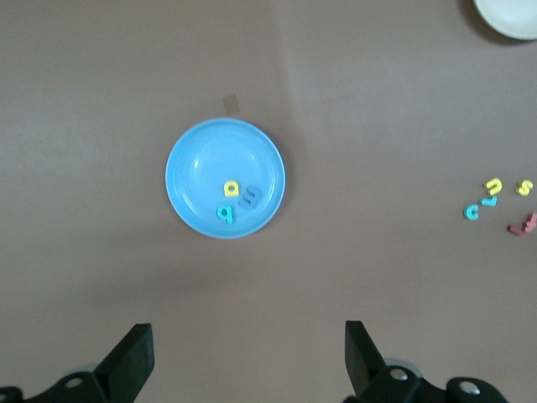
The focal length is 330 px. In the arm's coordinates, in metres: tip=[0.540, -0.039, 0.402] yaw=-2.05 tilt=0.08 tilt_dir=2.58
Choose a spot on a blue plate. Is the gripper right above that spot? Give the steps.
Blue plate: pixel (189, 164)
Spot straight below the gripper: (266, 203)
Offset right in the image ≈ -0.129 m
Offset up in the image ≈ 0.070 m
Image right, in the arm's axes = (cos(yaw), sin(yaw)) = (cos(-2.05), sin(-2.05)) = (-0.461, -0.887)
Image up, in the arm's axes = (-sin(yaw), cos(yaw)) = (0.887, -0.461)
Move = offset right × image right + offset up × image up = -0.129 × (-0.461, -0.887) + 0.070 × (0.887, -0.461) = (0.122, 0.082) m
Goal = tip + move = (0.540, -0.039) + (0.122, 0.082) = (0.662, 0.043) m
Length of the move = √(0.122² + 0.082²) = 0.147 m
Lined up (within 0.02 m)? 0.147 ≥ 0.02, so no
